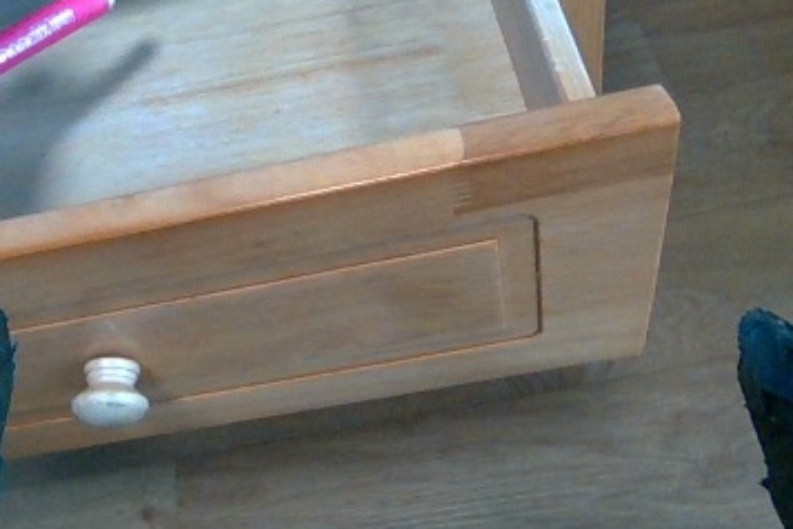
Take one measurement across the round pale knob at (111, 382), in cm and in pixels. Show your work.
True size ≈ 2.3 cm
Endpoints: (111, 356), (111, 427)
Apparent size = 427 - 356 = 71 px
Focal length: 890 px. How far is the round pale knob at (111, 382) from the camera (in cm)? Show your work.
Distance = focal length · true size / apparent size = 890 · 2.3 / 71 = 28.8 cm
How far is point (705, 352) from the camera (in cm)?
60.2
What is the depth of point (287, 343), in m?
0.294
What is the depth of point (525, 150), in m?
0.226
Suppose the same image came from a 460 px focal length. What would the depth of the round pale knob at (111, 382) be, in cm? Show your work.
Distance = focal length · true size / apparent size = 460 · 2.3 / 71 = 14.9 cm
